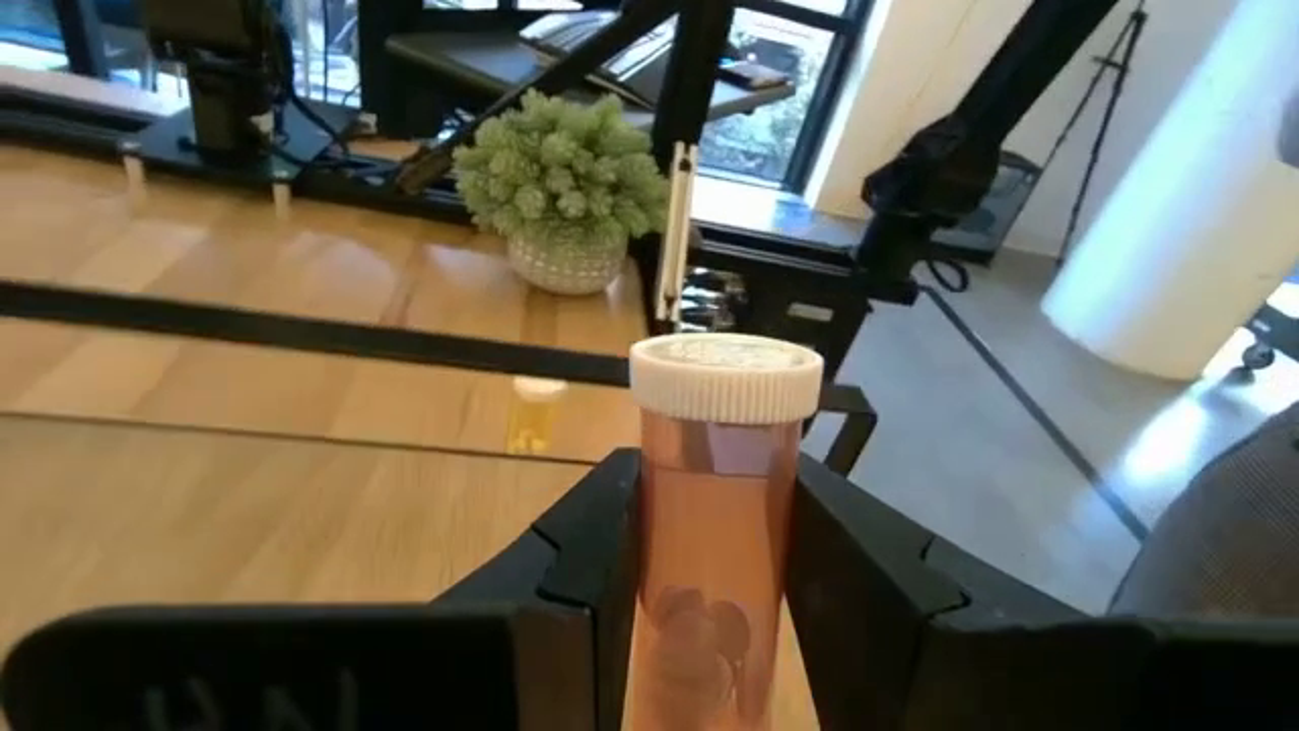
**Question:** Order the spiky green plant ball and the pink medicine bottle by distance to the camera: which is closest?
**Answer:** pink medicine bottle

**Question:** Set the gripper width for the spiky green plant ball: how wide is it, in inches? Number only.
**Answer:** 4.2

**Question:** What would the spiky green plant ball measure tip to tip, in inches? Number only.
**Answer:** 6.1

